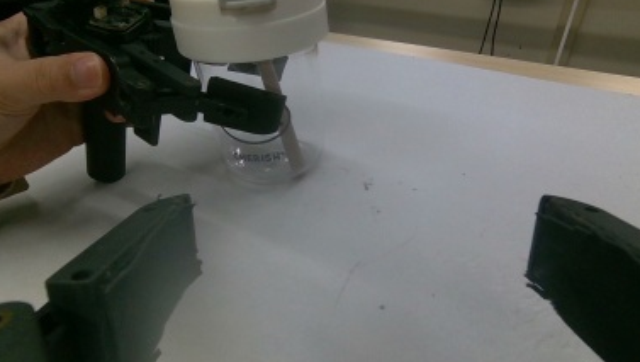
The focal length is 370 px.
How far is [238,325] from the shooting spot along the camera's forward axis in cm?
16.2

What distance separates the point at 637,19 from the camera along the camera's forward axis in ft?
3.562

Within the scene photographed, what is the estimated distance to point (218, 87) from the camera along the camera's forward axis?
185 mm

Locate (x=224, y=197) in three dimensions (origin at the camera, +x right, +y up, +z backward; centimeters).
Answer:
(-6.0, -1.1, -23.3)

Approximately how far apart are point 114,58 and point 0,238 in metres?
0.141

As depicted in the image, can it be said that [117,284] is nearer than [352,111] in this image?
Yes

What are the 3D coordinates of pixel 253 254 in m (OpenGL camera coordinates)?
(-0.035, -0.038, -0.194)

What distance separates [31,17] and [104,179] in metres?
0.105

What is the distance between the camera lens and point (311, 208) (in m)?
0.219

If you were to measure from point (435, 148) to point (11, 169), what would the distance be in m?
0.259

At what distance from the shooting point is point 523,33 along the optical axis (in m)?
1.271

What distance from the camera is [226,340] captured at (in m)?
0.157

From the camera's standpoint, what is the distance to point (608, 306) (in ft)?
0.229

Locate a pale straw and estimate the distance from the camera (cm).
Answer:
(286,126), 20.9 cm

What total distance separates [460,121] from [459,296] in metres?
0.165

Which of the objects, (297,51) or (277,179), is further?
(277,179)

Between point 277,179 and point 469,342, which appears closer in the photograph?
point 469,342

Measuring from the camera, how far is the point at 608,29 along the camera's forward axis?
44.85 inches
